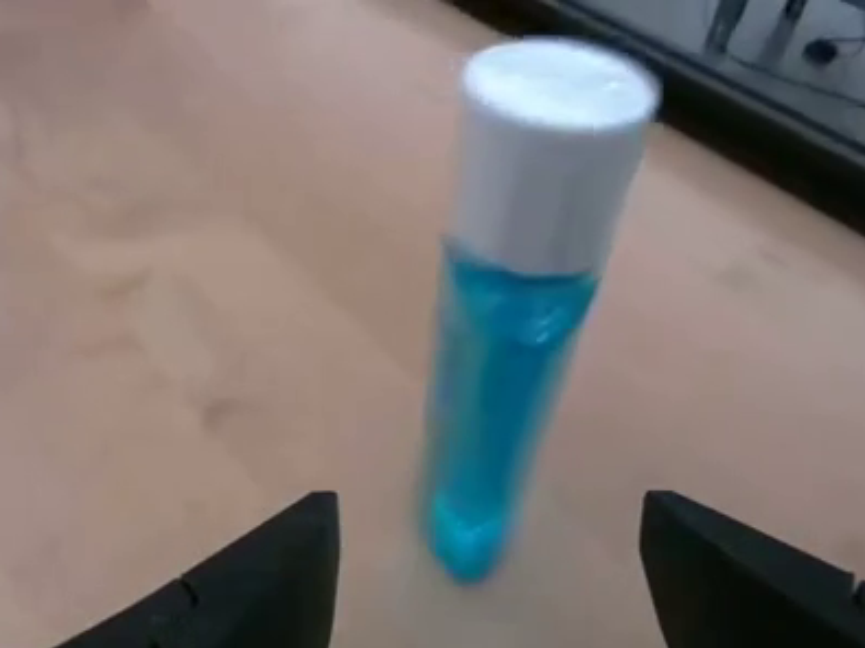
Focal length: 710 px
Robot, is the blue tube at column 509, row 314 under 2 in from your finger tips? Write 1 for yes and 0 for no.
1
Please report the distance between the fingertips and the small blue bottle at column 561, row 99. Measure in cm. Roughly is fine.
6 cm
